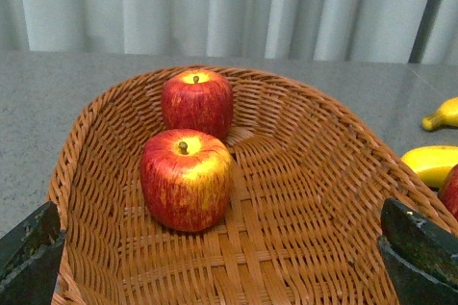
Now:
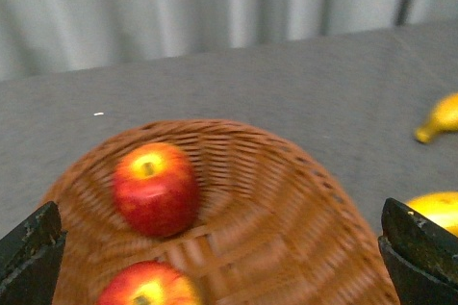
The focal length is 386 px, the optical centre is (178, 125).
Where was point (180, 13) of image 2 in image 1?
[226, 19]
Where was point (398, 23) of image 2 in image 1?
[412, 62]
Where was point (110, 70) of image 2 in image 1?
[157, 58]
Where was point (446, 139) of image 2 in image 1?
[449, 131]
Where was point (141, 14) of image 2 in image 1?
[192, 18]
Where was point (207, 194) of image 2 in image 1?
[235, 129]
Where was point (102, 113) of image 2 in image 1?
hidden
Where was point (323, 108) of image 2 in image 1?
[342, 101]
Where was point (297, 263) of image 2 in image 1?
[310, 178]
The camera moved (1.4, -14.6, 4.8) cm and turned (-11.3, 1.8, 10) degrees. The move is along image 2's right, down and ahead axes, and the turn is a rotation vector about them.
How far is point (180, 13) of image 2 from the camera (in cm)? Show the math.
Match in image 1: (226, 19)
Lens distortion: small
Corrected for the turn = (226, 19) rotated by (11.3, -1.8, -10) degrees = (190, -74)
Shift in y = -74 - 13 = -87 px
Pixels from centre = -74 - 125 = -199 px
Depth = (focal length × move down - pixels from centre × move ahead) / shift = (386 × (-14.6) - (-199) × 4.8) / (-87) = (-5635.6 - (-955.2)) / (-87) = -4680.4 / (-87) = 53.8 cm
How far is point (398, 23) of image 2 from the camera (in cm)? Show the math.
Match in image 1: (412, 62)
Lens distortion: small
Corrected for the turn = (412, 62) rotated by (11.3, -1.8, -10) degrees = (388, -59)
Shift in y = -59 - 23 = -82 px
Pixels from centre = -59 - 125 = -184 px
Depth = (focal length × move down - pixels from centre × move ahead) / shift = (386 × (-14.6) - (-184) × 4.8) / (-82) = (-5635.6 - (-883.2)) / (-82) = -4752.4 / (-82) = 58.0 cm
